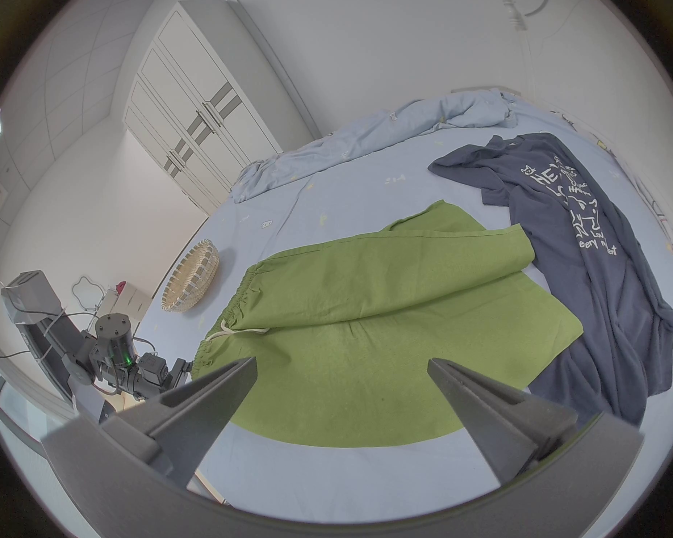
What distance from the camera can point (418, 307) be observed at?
8.44 inches

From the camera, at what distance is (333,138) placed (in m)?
0.698

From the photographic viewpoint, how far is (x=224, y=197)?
1736 mm

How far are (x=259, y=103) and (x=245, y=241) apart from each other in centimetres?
111.1

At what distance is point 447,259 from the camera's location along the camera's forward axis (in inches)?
8.31

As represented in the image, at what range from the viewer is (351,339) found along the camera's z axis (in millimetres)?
228

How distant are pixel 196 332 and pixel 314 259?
0.380 metres

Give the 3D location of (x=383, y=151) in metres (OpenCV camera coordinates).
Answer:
(0.155, -0.389, 0.548)

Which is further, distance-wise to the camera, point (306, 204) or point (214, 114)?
point (214, 114)

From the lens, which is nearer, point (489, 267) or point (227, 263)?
point (489, 267)

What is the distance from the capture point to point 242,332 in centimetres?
27.1

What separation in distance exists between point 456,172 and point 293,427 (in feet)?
1.656

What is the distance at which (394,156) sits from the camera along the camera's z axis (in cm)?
49.5

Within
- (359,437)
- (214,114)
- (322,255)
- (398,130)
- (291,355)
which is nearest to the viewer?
(359,437)

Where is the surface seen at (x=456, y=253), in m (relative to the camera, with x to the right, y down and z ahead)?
(0.150, -0.019, 0.210)

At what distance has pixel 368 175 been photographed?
1.576 ft

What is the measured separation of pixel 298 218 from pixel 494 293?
0.461 m

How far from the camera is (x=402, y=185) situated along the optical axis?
1.271ft

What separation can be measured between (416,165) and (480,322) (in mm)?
403

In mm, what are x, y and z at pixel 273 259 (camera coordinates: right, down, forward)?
(-134, -20, 387)

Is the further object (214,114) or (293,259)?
(214,114)

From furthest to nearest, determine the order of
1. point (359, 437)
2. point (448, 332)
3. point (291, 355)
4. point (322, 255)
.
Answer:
point (322, 255)
point (291, 355)
point (448, 332)
point (359, 437)

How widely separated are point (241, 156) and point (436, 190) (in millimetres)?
1532
